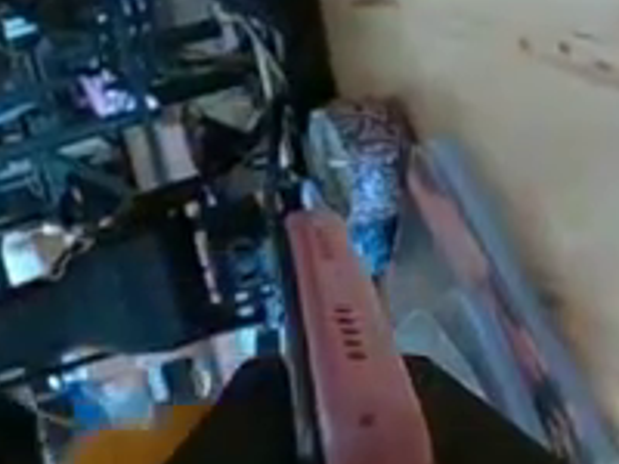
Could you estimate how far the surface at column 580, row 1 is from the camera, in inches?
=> 12.4 inches
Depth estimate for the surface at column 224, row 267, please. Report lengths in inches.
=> 23.0 inches
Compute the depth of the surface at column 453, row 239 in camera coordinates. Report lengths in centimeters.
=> 44.5 centimeters
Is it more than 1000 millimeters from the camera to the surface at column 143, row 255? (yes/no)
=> no
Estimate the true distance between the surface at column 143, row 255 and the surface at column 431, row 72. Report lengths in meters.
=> 0.209 meters
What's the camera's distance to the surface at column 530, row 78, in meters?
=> 0.362 meters
